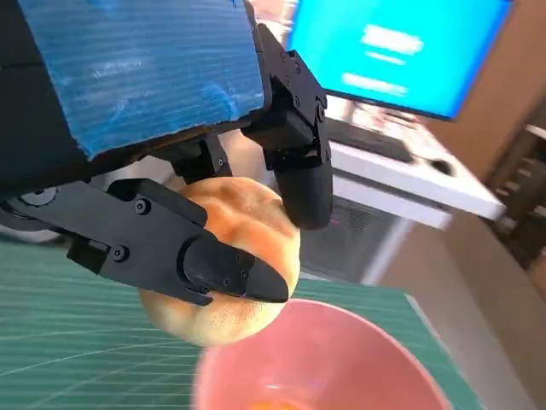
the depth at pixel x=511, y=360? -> 1.54 metres
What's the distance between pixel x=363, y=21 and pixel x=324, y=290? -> 0.75 metres
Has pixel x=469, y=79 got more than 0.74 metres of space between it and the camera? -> Yes
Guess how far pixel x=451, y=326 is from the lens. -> 1.63 metres
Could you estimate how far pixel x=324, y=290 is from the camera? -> 0.49 metres
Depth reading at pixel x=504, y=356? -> 1.55 metres
